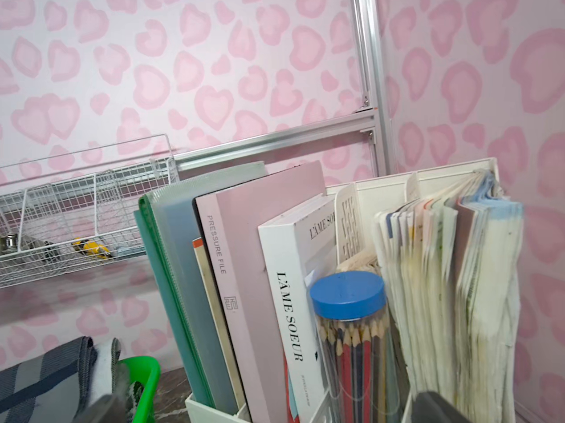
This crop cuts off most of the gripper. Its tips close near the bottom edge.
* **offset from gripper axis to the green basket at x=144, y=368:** Left 18.9 cm, down 28.6 cm.
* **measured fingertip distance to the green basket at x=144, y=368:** 43.6 cm.
